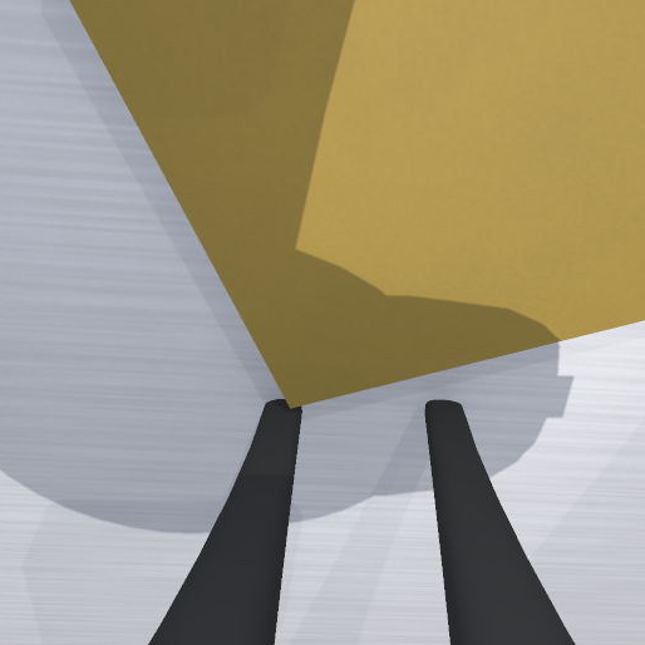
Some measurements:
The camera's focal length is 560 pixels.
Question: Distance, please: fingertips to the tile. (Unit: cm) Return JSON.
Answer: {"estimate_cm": 4.8}

